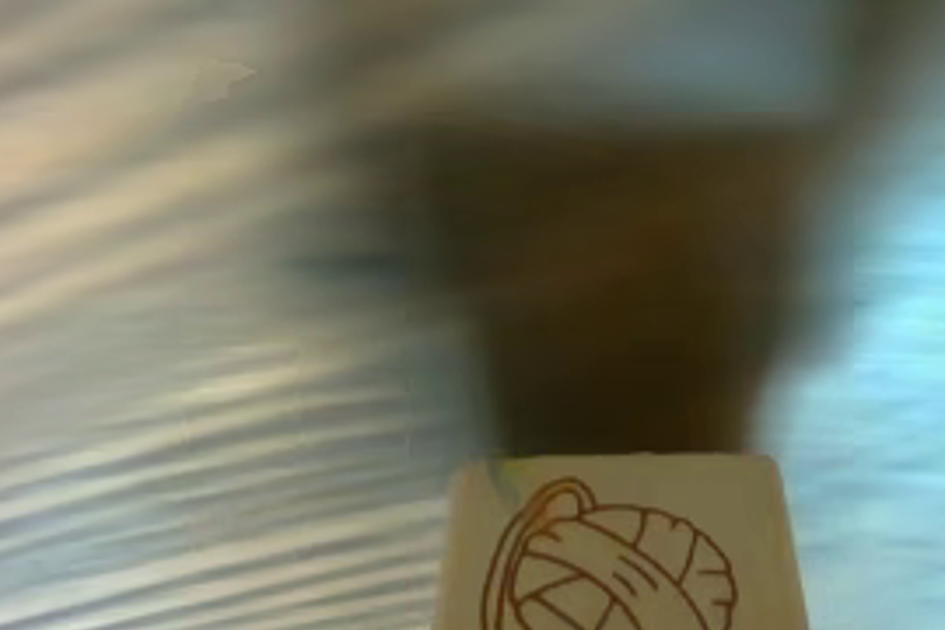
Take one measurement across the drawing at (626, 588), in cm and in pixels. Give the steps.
True size ≈ 2.0 cm
Edges: (485, 618), (728, 568)
Size in the image = √((728 − 485)² + (618 − 568)²) = 248 px
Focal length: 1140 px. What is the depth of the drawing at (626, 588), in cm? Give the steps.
Distance = focal length × true size / size in the image = 1140 × 2.0 / 248 = 9.2 cm
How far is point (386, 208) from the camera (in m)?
0.10
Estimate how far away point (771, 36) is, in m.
0.09
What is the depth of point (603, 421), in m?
0.12
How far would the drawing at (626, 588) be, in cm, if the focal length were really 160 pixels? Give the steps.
Distance = focal length × true size / size in the image = 160 × 2.0 / 248 = 1.3 cm
